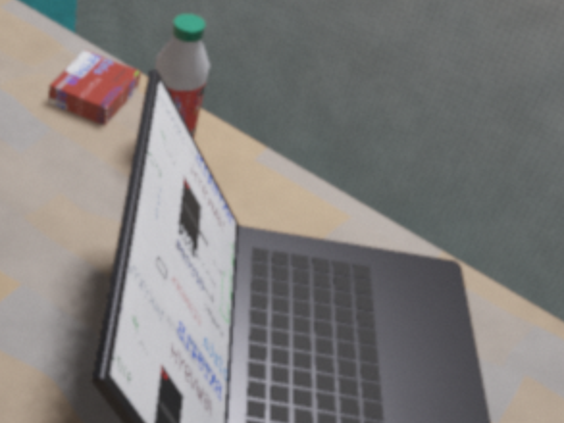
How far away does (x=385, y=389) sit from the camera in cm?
81.3

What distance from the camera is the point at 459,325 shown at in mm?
883

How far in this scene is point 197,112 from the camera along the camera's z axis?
0.95 m

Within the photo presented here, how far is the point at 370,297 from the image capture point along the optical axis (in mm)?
883

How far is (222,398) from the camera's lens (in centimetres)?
75.0

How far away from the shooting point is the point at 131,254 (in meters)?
0.64

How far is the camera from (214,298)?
78.9 cm
